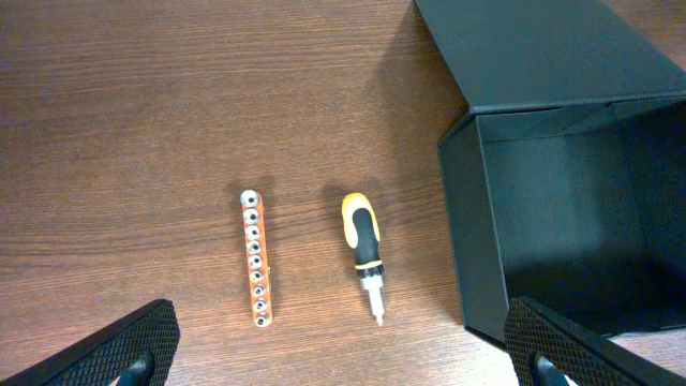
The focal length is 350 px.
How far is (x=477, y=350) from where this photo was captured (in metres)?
0.32

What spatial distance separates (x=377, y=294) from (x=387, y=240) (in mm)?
51

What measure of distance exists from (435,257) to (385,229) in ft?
0.18

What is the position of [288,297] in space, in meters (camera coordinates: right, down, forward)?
(-0.050, 0.095, 0.319)

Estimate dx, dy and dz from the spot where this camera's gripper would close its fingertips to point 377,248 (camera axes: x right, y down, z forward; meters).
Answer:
(0.031, 0.014, 0.215)

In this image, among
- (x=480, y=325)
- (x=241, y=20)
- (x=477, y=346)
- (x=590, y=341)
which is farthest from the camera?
(x=241, y=20)

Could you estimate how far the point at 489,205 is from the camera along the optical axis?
10.42 inches

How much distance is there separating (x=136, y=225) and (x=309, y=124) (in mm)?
188

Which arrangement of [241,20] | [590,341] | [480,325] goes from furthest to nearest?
[241,20]
[480,325]
[590,341]

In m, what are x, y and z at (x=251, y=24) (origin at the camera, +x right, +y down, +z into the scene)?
(-0.097, -0.178, 0.362)

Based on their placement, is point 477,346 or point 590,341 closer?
point 590,341

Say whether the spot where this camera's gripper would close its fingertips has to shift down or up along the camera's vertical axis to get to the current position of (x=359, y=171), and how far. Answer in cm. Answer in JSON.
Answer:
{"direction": "up", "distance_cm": 5.7}

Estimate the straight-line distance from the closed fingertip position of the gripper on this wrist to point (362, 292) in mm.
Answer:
237

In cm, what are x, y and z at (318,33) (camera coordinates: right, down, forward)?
(-2.6, -16.9, 36.4)

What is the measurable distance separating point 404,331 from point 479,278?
0.09m

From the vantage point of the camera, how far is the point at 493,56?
311 mm

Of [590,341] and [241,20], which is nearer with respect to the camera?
[590,341]

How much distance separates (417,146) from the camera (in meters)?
0.35

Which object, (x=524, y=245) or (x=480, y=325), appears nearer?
(x=480, y=325)

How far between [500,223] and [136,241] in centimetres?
34.5

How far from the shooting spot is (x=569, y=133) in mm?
353

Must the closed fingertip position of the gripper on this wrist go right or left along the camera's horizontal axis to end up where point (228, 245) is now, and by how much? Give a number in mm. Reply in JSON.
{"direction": "left", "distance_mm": 106}

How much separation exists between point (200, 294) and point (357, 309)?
0.470 ft

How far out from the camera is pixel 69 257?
31.2cm

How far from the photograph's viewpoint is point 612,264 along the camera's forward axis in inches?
13.43

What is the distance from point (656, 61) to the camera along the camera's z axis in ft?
1.02

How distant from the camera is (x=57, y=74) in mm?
339
